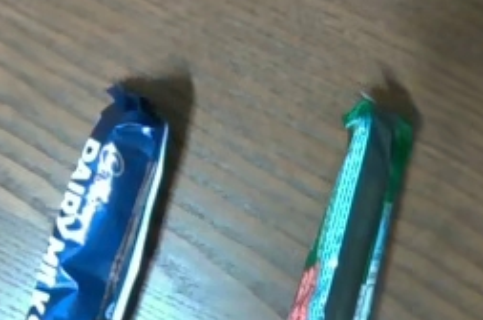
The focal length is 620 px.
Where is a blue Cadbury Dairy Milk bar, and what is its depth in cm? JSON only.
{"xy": [96, 240], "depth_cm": 24.5}
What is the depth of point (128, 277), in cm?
25.7
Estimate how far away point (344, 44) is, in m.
0.269
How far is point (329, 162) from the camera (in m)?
0.268
